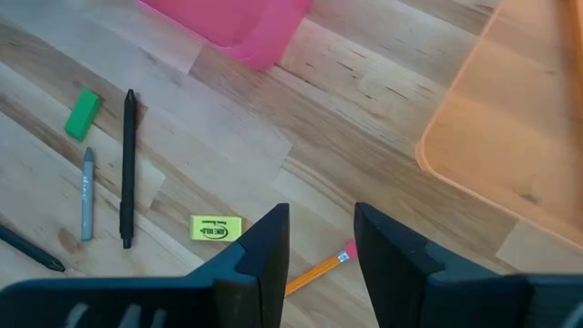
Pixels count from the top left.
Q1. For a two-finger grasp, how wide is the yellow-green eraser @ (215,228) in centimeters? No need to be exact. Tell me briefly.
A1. The yellow-green eraser @ (215,228) is roughly 2 centimetres across.

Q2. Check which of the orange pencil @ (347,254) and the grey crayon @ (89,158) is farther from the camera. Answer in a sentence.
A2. Between the orange pencil @ (347,254) and the grey crayon @ (89,158), the more distant from the lens is the grey crayon.

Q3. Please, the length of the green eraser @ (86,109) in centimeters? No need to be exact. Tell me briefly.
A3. The estimated length of the green eraser @ (86,109) is 5 centimetres.

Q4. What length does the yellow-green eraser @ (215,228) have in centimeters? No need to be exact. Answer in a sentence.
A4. The physical length of the yellow-green eraser @ (215,228) comes to roughly 5 centimetres.

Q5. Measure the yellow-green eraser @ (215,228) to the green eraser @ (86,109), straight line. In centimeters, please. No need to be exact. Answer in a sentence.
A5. distance from the yellow-green eraser @ (215,228) to the green eraser @ (86,109) is roughly 17 centimetres

